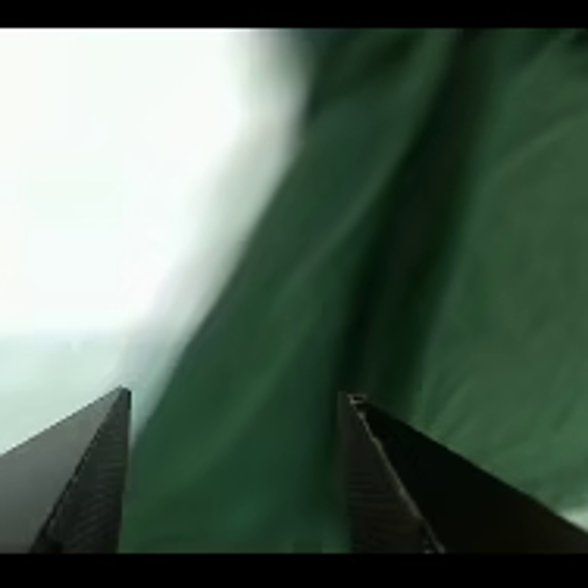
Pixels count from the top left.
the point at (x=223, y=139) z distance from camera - 314 mm
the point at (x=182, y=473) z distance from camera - 372 mm
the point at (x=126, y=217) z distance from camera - 300 mm
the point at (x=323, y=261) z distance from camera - 374 mm
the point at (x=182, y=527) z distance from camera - 386 mm
